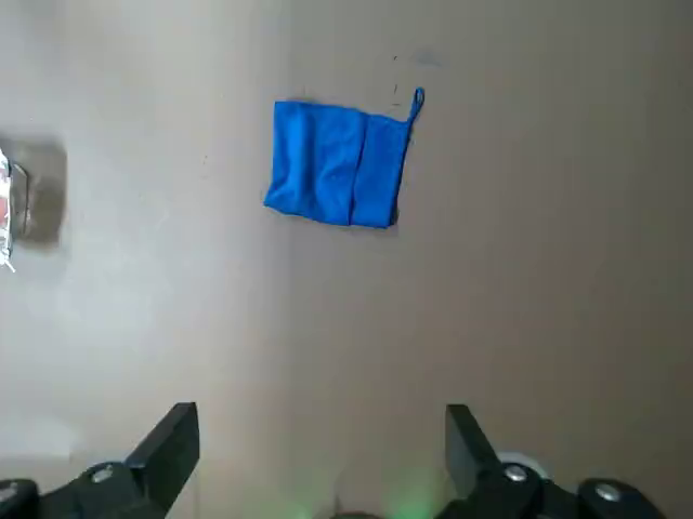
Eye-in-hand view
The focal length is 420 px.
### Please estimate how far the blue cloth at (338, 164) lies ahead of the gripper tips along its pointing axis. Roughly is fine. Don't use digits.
four hundred twelve millimetres

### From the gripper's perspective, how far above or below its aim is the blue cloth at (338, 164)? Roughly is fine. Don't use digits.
up: one hundred thirty-four millimetres

